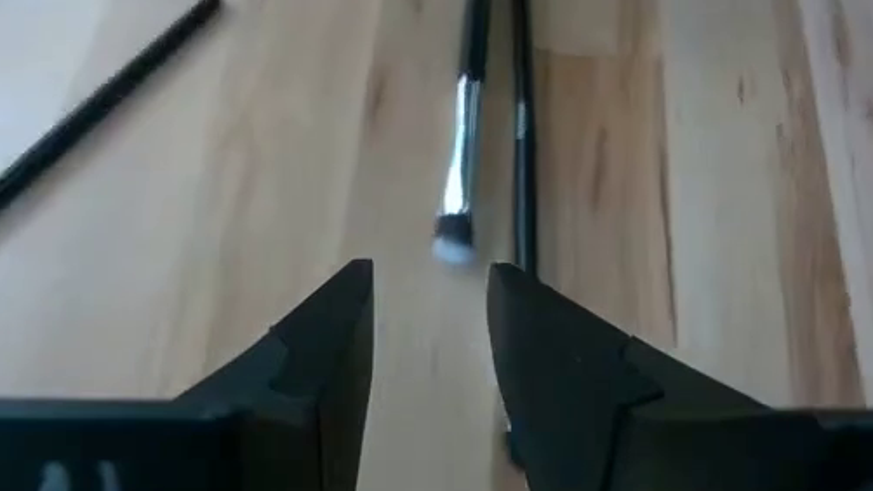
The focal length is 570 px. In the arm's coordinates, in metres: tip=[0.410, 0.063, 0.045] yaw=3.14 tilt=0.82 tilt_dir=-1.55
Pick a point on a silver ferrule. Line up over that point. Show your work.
Silver ferrule: at (458, 199)
Where the gripper would land: (435, 333)
Gap right in the image ≈ 0.008 m
Gap up in the image ≈ 0.035 m
Image right, in the arm's axes = (cos(yaw), sin(yaw)) = (cos(3.14), sin(3.14)) = (-1.000, 0.002)
Image up, in the arm's axes = (-sin(yaw), cos(yaw)) = (-0.002, -1.000)
Move = gap right * image right + gap up * image up = 0.008 * (-1.000, 0.002) + 0.035 * (-0.002, -1.000) = (-0.008, -0.035) m
Goal = tip + move = (0.410, 0.063) + (-0.008, -0.035) = (0.402, 0.028) m
Distance to move = sqrt((-0.008)^2 + (-0.035)^2) = 0.036 m
Lined up already (within 0.02 m)? 0.036 >= 0.02, so no
